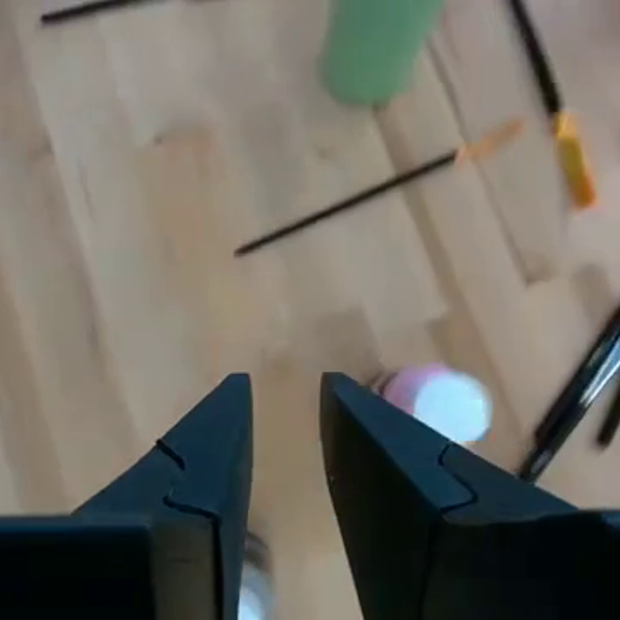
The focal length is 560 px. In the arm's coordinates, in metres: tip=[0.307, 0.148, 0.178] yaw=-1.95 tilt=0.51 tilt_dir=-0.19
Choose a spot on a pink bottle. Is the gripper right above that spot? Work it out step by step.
Pink bottle: at (443, 402)
Where the gripper would land: (302, 388)
Error right in the image ≈ 0.049 m
Error up in the image ≈ -0.003 m
Image right, in the arm's axes = (cos(yaw), sin(yaw)) = (cos(-1.95), sin(-1.95)) = (-0.370, -0.929)
Image up, in the arm's axes = (-sin(yaw), cos(yaw)) = (0.929, -0.370)
Move = error right · image right + error up · image up = 0.049 · (-0.370, -0.929) + (-0.003) · (0.929, -0.370) = (-0.021, -0.044) m
Target = tip + move = (0.307, 0.148) + (-0.021, -0.044) = (0.286, 0.104) m
Length of the move = √((-0.021)² + (-0.044)²) = 0.049 m
Lined up (within 0.02 m)? 0.049 ≥ 0.02, so no
